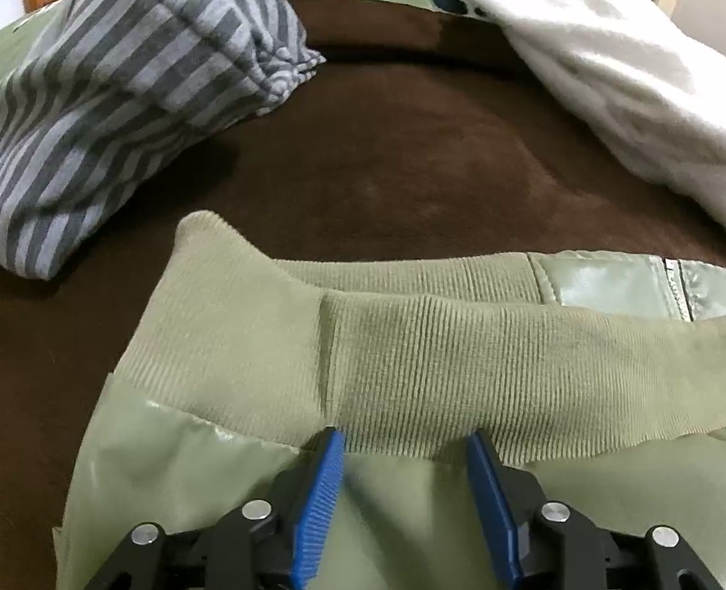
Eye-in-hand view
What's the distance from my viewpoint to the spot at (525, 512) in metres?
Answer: 0.068 meters
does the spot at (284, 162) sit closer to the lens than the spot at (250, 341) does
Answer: no
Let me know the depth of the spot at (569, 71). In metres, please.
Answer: 0.237 meters
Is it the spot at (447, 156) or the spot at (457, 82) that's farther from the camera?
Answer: the spot at (457, 82)
